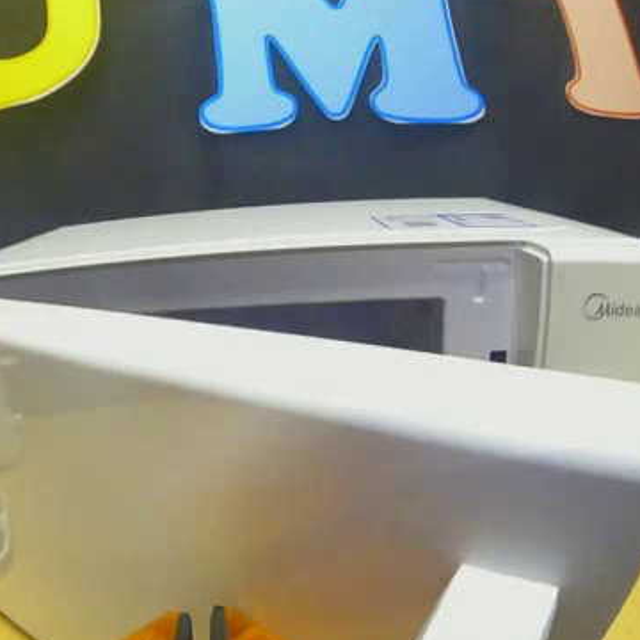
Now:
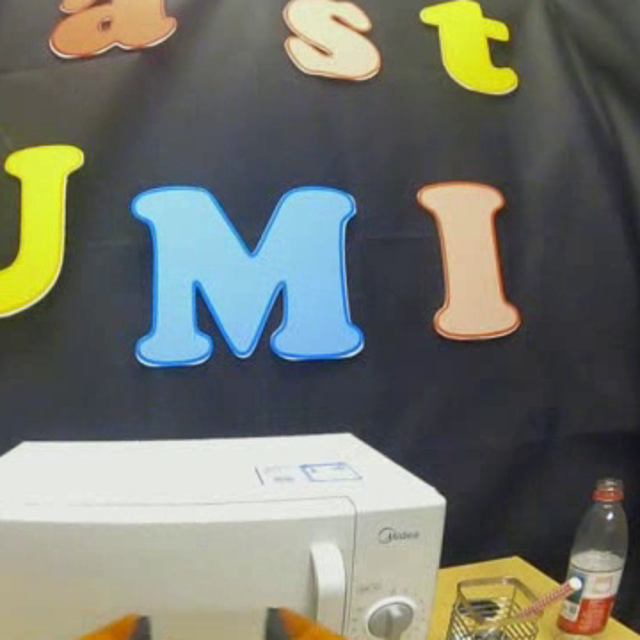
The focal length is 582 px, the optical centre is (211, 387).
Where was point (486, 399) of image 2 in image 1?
[633, 192]
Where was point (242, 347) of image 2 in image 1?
[335, 107]
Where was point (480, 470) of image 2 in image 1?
hidden
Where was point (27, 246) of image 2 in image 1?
[56, 23]
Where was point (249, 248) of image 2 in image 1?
[332, 0]
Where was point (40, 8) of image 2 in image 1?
out of view
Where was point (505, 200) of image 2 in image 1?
out of view
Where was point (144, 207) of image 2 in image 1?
out of view
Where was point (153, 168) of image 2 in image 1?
out of view
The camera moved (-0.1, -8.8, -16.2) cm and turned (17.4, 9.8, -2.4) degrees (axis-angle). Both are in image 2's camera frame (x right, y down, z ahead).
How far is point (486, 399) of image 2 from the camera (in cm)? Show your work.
In image 1: (633, 192)
Lens distortion: too large to triangulate
Depth ≈ 84.9 cm
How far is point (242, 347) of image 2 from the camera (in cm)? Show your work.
In image 1: (335, 107)
Lens distortion: too large to triangulate
Depth ≈ 84.5 cm
